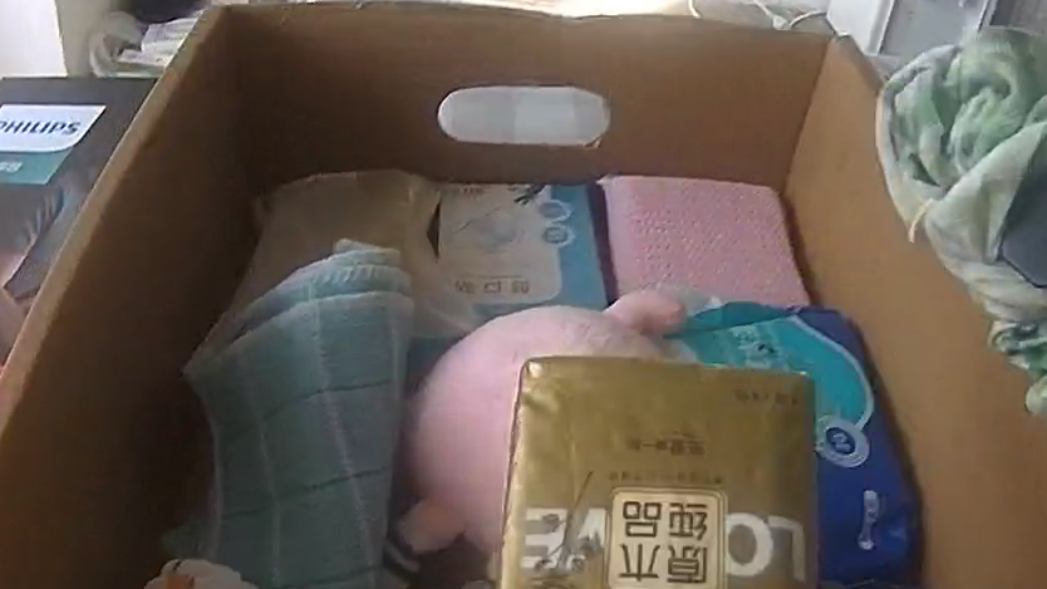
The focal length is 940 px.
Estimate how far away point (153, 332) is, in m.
0.284
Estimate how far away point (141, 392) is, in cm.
27.1
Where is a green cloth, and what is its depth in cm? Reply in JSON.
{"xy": [994, 114], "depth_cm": 16.8}
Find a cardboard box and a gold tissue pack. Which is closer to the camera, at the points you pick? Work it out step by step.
Cardboard box: at (88, 448), depth ≈ 23.1 cm
Gold tissue pack: at (659, 516), depth ≈ 13.7 cm
Comparison: 13.7 < 23.1
Closer to the camera: gold tissue pack
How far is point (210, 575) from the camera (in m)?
0.229
